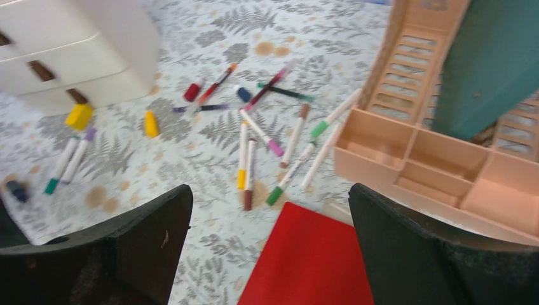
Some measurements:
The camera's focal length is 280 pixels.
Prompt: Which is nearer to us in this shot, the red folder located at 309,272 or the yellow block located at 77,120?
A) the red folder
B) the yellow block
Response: A

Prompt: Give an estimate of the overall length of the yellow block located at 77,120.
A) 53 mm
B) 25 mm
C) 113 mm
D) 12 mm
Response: A

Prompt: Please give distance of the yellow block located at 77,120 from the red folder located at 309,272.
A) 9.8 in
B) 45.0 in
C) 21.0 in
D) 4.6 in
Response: C

